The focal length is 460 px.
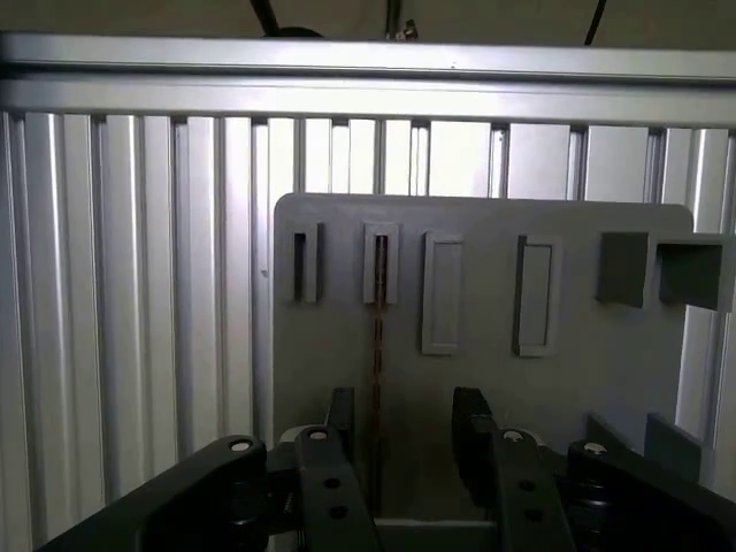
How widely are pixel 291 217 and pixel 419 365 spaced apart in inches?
3.74

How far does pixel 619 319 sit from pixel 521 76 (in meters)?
0.129

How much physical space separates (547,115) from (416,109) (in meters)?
0.065

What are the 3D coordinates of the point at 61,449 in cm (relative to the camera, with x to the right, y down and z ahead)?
(-16.2, 8.9, 23.8)

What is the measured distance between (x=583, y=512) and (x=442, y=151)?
169 mm

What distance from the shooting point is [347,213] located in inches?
8.52

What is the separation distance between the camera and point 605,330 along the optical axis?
22.6cm

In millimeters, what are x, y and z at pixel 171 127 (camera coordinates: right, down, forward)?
(-97, -76, 223)

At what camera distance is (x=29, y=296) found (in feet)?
0.756

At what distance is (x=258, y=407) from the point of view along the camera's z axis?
0.236 m

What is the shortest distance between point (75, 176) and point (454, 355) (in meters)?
0.209

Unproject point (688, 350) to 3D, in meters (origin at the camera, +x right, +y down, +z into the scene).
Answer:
(0.166, 0.036, 0.234)

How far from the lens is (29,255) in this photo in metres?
0.228

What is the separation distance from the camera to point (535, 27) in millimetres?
973

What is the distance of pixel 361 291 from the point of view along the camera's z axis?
0.724 ft

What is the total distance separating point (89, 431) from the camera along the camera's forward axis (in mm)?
237

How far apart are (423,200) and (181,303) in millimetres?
133

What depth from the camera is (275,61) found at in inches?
8.57
